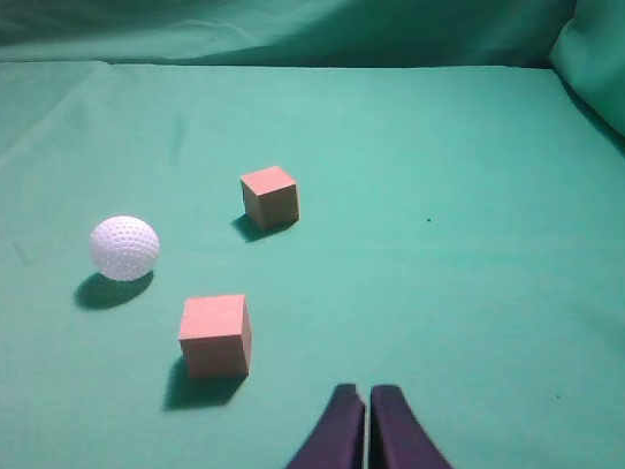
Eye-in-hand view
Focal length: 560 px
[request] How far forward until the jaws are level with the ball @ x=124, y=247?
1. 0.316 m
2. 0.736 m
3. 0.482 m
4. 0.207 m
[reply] 4.
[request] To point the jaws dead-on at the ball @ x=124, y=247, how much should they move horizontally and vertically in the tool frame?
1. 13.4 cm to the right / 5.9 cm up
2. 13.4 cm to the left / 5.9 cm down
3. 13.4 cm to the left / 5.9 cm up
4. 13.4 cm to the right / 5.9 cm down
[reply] 2.
